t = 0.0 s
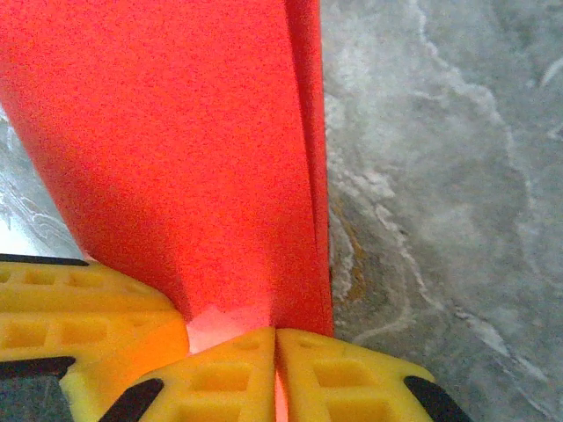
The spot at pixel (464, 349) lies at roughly six centimetres from the camera.
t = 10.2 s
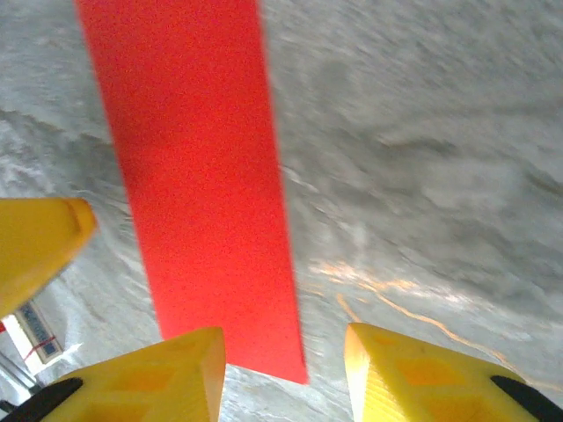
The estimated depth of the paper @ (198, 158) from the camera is fifteen centimetres.
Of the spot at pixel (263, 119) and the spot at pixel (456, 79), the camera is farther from the spot at pixel (263, 119).
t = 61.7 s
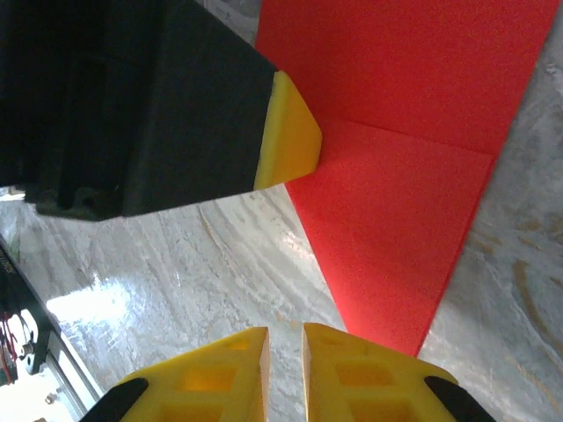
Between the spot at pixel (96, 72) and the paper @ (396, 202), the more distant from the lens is the paper @ (396, 202).
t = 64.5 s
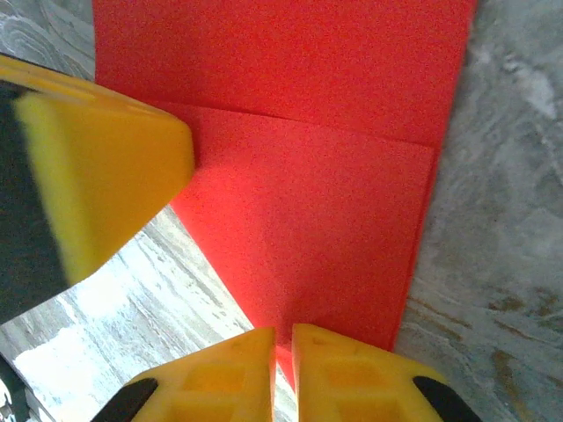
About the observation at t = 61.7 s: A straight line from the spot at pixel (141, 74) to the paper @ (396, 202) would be nine centimetres long.
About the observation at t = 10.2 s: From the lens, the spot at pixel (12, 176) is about twenty-eight centimetres away.
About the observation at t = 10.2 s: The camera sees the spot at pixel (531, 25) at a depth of eight centimetres.
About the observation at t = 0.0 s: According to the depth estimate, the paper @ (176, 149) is eight centimetres from the camera.
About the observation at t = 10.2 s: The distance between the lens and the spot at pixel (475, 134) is nine centimetres.
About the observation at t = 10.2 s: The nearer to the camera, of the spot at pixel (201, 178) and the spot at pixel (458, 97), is the spot at pixel (458, 97).
